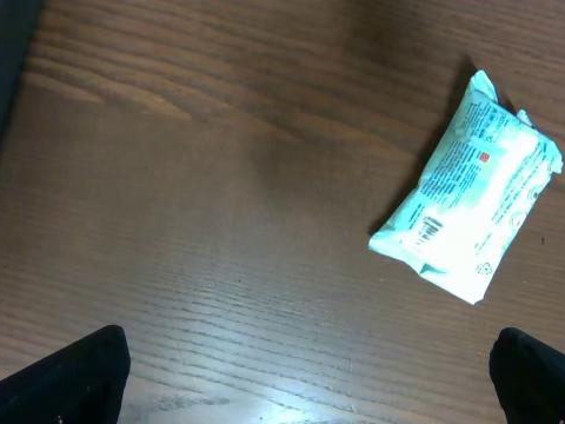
Prompt: Could you estimate how far the surface at (306, 93) is from the camera, in centimetres?
Response: about 26 cm

Prompt: So how far away from us is the surface at (19, 212) in this picture, in centimetres?
Response: about 27 cm

Prompt: So how far is the surface at (198, 312) from the surface at (560, 337), in centimetres?
Response: about 26 cm

Prompt: Find the depth of the surface at (137, 403). In centimetres, please.
Response: about 26 cm

